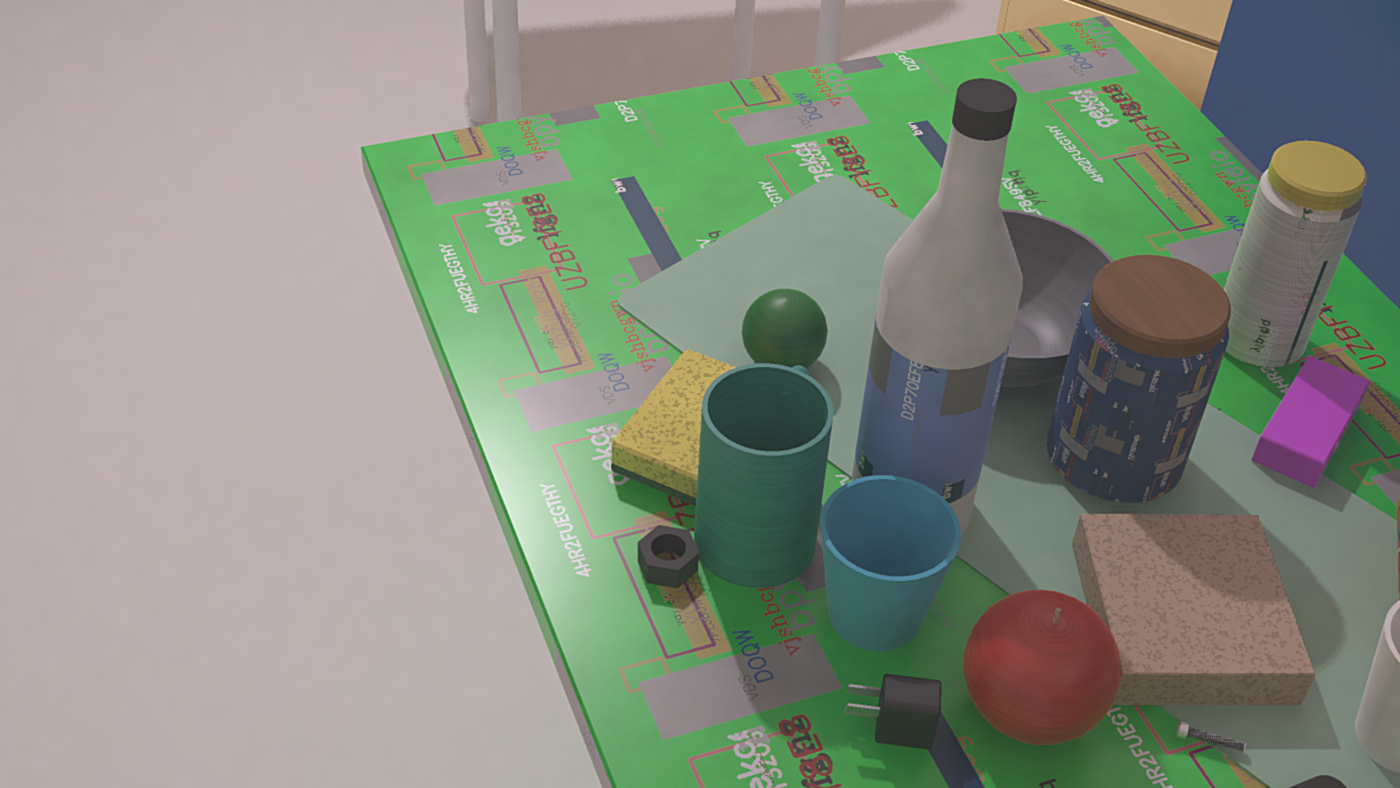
From the viewpoint of this photo, the jar seen at x=1291, y=250 is 108.3 centimetres away.
As far as I can tell, the block seen at x=1310, y=421 is 108.4 centimetres from the camera.
Seen from the camera, the nut seen at x=668, y=544 lies at a depth of 101.0 centimetres.
Seen from the camera, of the bolt seen at x=1208, y=737 and the surface at x=87, y=326 the further one is the surface at x=87, y=326.
The surface at x=641, y=394 sits 111.3 centimetres from the camera.
The camera depth at the surface at x=736, y=389 is 97.8 centimetres.
Taking depth into account, the bolt seen at x=1208, y=737 and the nut seen at x=668, y=544 are 32.4 centimetres apart.
Measured from the camera, the surface at x=1057, y=629 is 88.6 centimetres away.
